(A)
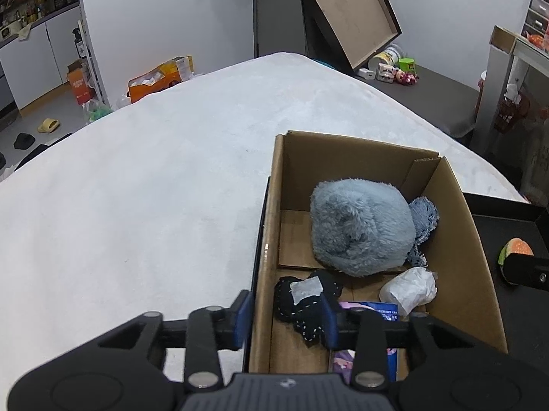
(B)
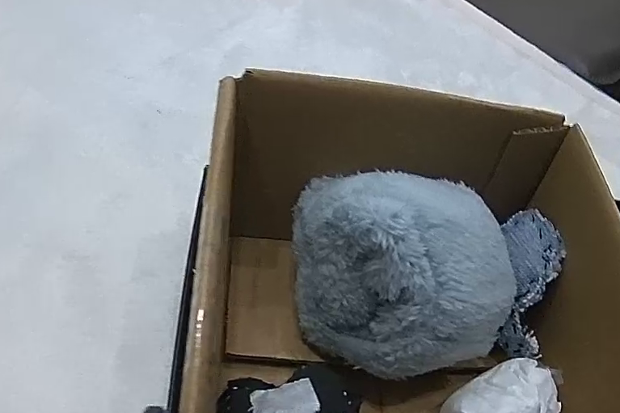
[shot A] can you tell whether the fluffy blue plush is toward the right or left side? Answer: right
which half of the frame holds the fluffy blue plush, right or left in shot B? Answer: right
